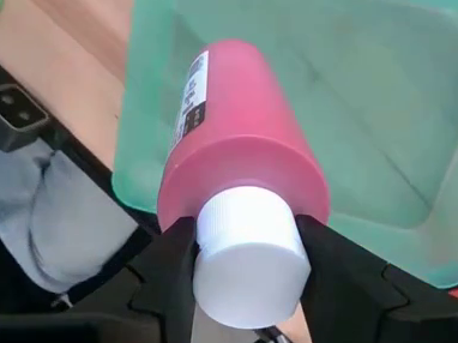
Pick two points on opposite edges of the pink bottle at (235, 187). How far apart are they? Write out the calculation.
True span ≈ 4.7 cm
Opposite edges: (160, 223), (310, 152)
Span in pixels = √((310 - 160)² + (223 - 152)²) = 166 px
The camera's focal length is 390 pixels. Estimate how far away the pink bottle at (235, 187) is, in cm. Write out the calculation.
Depth = focal length × true span / span in pixels = 390 × 4.7 / 166 = 11.0 cm
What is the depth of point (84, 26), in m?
0.320
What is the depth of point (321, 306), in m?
0.085
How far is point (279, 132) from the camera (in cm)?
11.1
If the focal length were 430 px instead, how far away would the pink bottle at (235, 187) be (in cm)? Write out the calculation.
Depth = focal length × true span / span in pixels = 430 × 4.7 / 166 = 12.2 cm
